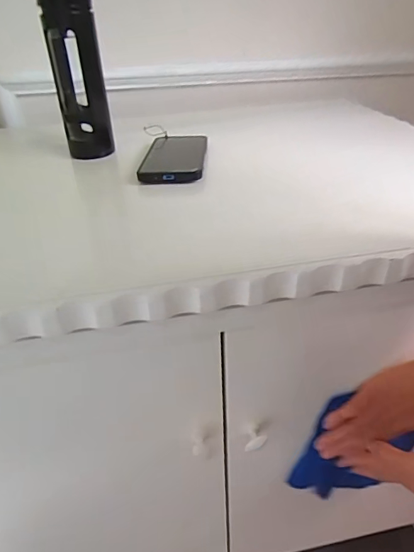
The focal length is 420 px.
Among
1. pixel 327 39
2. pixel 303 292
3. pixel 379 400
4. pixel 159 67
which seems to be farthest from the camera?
pixel 327 39

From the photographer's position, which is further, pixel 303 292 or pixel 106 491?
pixel 106 491

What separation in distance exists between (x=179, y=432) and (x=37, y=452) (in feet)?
0.50

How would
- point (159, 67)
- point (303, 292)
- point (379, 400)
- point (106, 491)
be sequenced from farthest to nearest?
point (159, 67) → point (106, 491) → point (379, 400) → point (303, 292)

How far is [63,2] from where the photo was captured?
19.12 inches

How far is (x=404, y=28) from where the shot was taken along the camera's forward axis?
863mm

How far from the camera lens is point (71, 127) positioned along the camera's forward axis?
1.907 feet

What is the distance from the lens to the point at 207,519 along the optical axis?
0.56 meters

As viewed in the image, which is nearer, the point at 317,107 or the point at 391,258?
the point at 391,258

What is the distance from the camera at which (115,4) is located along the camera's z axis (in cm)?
81.2

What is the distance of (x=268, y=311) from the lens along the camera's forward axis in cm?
36.5

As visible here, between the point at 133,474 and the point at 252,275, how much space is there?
0.31m

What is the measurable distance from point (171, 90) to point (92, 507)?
0.74 m

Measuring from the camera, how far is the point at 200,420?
45.8 centimetres

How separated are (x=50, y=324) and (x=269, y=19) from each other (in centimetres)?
84.2

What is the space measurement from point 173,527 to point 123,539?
0.07m

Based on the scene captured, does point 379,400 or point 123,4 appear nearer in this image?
point 379,400

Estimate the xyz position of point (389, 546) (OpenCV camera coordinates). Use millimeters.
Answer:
(328, 486, 760)

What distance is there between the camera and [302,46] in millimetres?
930

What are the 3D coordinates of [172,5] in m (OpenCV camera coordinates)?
(-0.069, -0.548, 0.836)

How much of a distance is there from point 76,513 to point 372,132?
685mm

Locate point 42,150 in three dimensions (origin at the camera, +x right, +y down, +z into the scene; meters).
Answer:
(-0.253, -0.193, 0.640)

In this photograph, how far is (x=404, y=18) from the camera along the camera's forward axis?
853 mm
